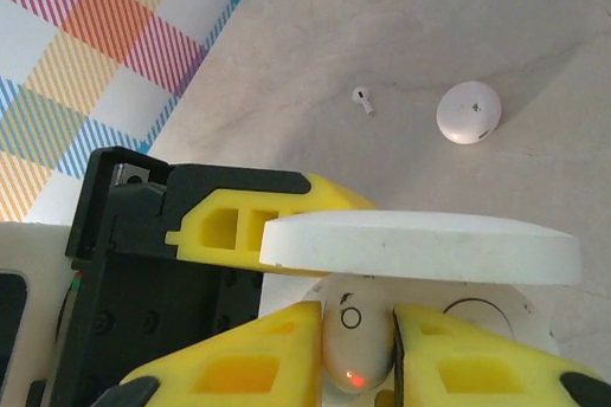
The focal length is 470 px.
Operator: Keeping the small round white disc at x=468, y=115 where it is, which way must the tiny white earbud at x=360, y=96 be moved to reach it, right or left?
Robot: Right.
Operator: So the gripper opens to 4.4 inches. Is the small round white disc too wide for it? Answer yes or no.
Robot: No.
